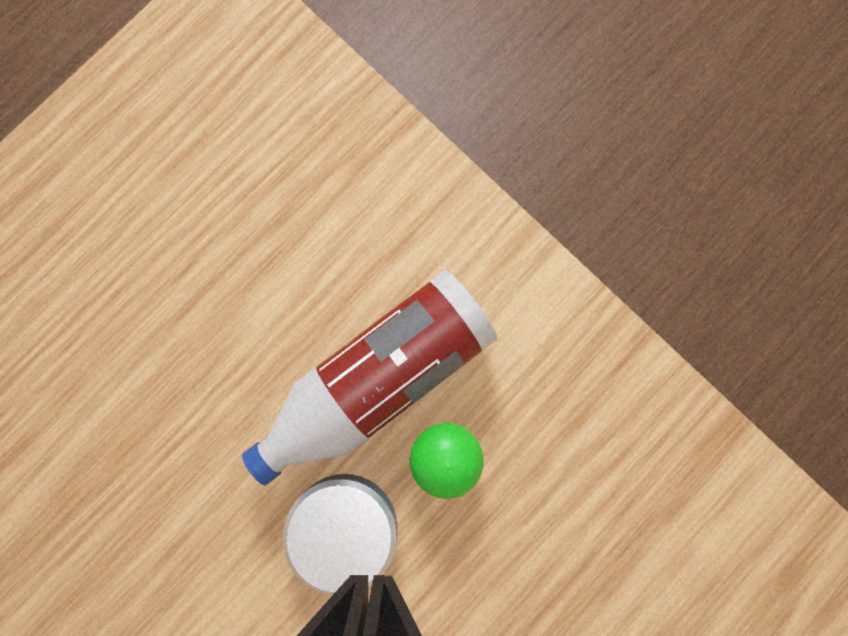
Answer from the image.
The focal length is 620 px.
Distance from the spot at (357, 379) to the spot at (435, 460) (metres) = 0.08
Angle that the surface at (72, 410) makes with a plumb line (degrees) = 90
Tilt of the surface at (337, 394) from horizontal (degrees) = 10
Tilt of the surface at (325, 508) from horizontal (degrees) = 0
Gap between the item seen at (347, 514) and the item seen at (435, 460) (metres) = 0.03
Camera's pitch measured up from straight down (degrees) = 5
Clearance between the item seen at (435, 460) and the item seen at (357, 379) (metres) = 0.02
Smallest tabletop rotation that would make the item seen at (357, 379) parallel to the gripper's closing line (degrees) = 38
